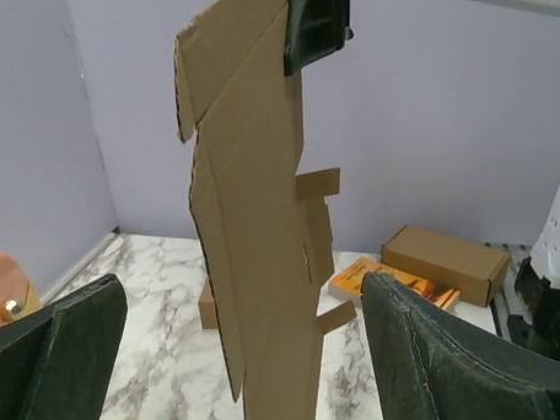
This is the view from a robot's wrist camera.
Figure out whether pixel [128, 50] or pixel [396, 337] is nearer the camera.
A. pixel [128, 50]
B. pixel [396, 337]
B. pixel [396, 337]
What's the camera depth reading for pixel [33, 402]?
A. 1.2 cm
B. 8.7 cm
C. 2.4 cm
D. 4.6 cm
B. 8.7 cm
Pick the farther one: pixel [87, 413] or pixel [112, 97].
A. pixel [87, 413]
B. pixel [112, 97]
B. pixel [112, 97]
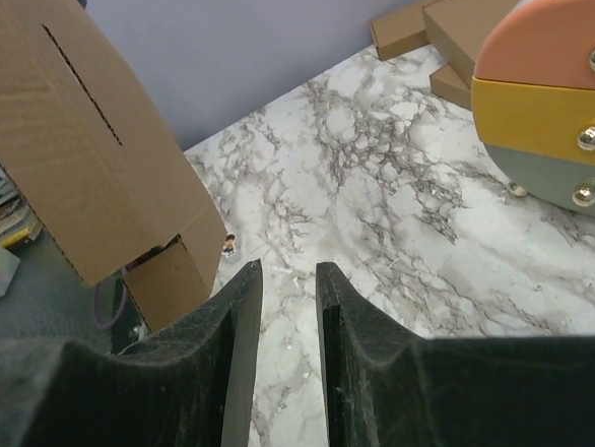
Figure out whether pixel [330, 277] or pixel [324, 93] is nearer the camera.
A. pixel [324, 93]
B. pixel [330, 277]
B. pixel [330, 277]
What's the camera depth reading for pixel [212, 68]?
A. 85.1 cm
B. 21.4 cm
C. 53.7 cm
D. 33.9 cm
A. 85.1 cm
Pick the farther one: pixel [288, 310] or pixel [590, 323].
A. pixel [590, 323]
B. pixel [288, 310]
B. pixel [288, 310]
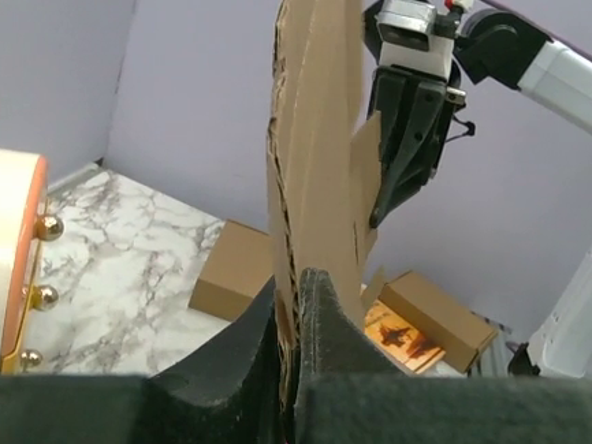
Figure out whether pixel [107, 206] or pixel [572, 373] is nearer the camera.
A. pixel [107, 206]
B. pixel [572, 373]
B. pixel [572, 373]
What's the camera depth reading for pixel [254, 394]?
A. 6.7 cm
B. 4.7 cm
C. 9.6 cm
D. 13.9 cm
A. 6.7 cm
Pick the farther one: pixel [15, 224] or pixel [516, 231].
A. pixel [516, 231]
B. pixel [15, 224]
A. pixel [516, 231]
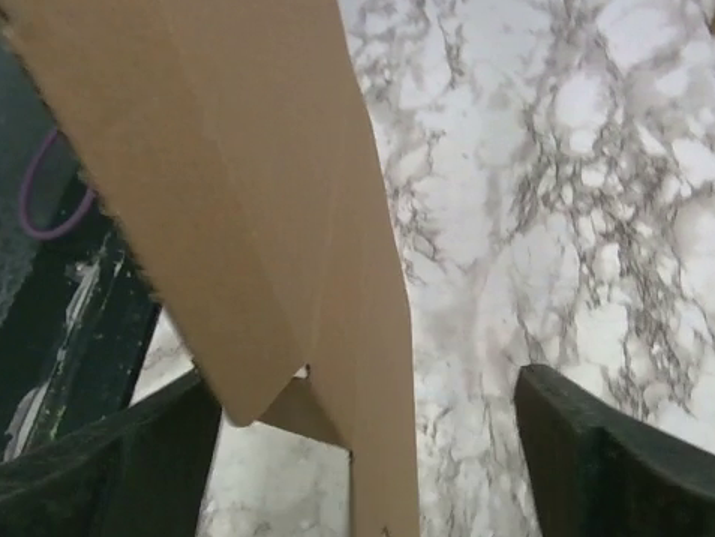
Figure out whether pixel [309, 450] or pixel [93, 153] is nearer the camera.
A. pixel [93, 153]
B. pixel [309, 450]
A. pixel [93, 153]
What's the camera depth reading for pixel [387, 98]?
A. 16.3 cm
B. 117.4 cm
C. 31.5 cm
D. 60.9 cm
D. 60.9 cm
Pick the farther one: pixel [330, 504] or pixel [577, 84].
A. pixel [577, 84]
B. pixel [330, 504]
A. pixel [577, 84]
